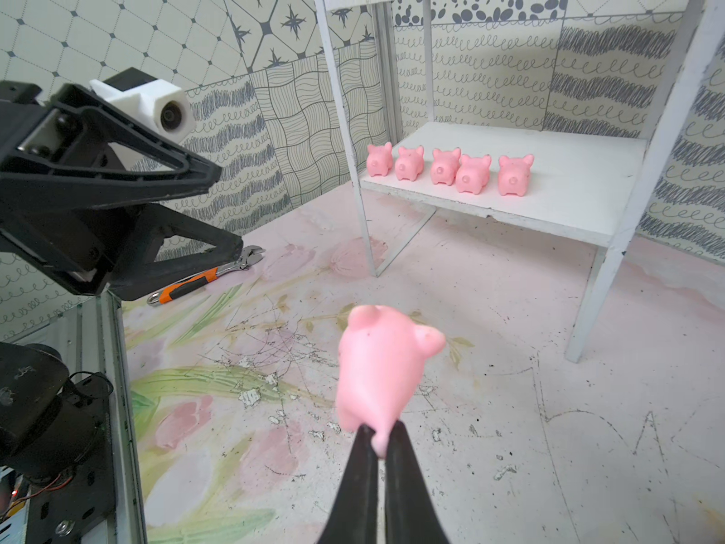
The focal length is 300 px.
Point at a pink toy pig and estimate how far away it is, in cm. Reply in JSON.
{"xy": [385, 346], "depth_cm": 9.9}
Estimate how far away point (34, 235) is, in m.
0.141
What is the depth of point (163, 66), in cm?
49.4
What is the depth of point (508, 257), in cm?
48.6
